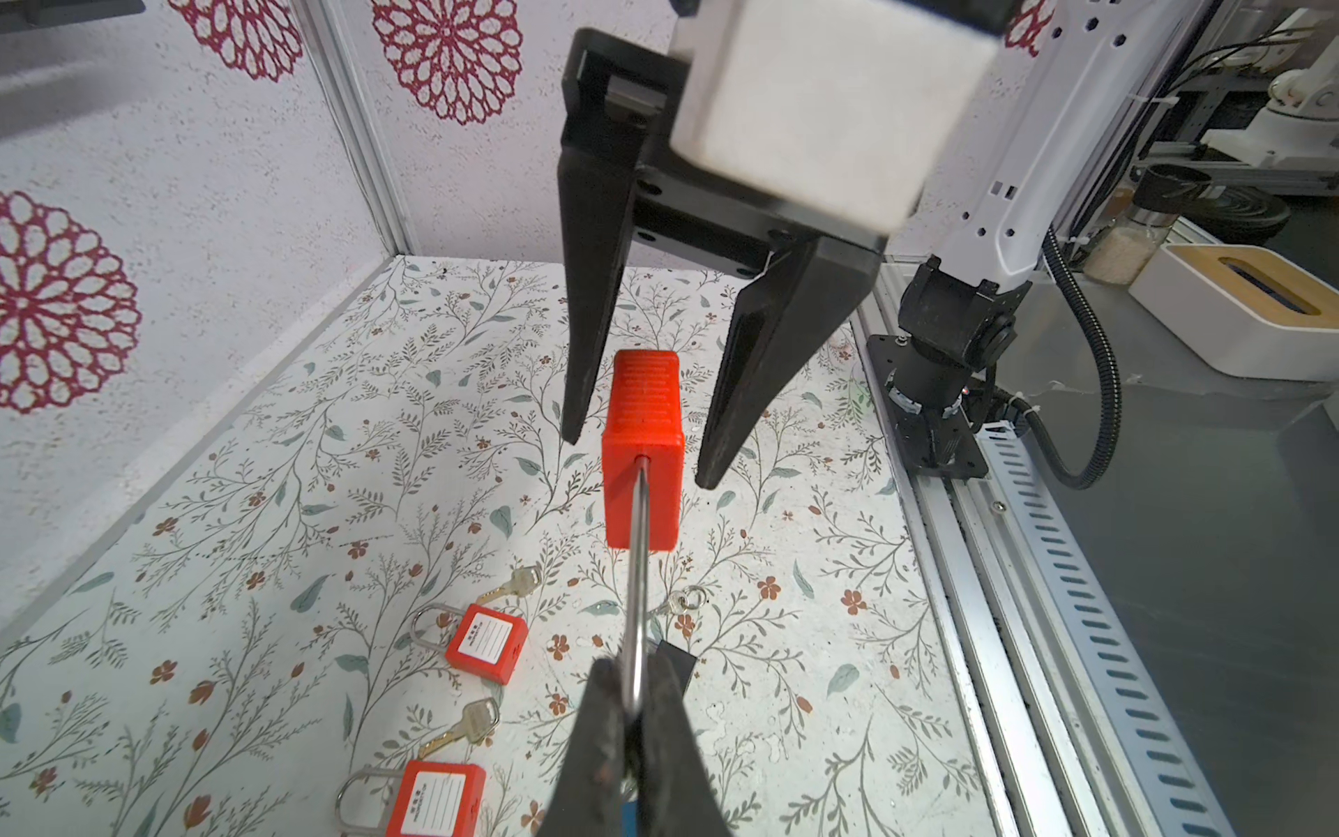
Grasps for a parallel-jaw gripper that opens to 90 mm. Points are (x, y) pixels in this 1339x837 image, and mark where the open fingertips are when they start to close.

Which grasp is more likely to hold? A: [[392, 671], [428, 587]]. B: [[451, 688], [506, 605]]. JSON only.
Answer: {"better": "B", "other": "slips"}

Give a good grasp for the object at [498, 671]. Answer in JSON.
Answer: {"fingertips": [[444, 687], [485, 599]]}

